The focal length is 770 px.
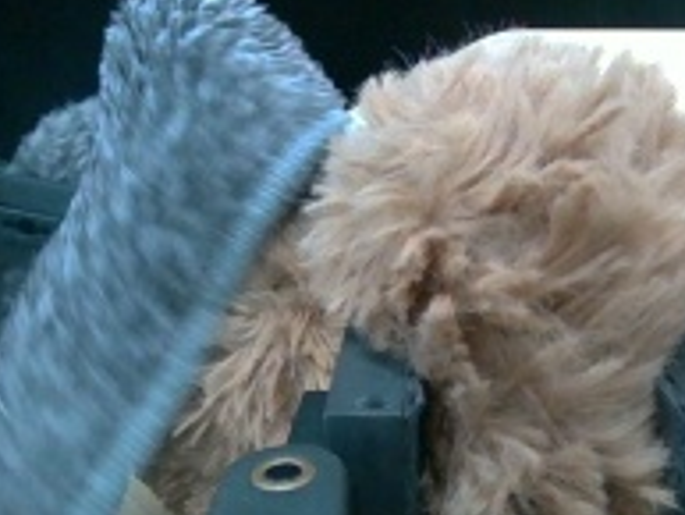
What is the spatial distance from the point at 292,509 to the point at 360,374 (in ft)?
0.064

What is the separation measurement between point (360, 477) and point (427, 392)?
1.2 centimetres

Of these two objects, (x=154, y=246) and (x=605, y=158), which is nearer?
(x=605, y=158)

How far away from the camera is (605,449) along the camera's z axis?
7.5cm

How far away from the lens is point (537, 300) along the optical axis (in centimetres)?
8.0

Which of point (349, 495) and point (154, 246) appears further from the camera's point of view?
point (154, 246)

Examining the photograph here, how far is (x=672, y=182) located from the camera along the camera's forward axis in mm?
84

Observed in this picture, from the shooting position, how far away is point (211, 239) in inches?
6.02

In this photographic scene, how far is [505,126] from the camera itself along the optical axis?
0.298 feet

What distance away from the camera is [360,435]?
0.242 ft

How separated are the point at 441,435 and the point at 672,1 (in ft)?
5.257

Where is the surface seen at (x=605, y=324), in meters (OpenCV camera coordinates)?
(0.028, 0.007, 0.078)

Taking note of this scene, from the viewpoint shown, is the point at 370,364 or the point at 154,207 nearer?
the point at 370,364

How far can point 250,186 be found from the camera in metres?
0.149

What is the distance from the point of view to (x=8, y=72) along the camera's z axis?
42.84 inches

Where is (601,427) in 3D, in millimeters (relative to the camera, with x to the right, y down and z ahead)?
(27, 18, 76)

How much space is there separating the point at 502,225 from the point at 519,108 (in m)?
0.018

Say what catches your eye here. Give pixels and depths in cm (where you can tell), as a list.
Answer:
- garment (140, 289)
- brown plush (548, 467): 7.5 cm
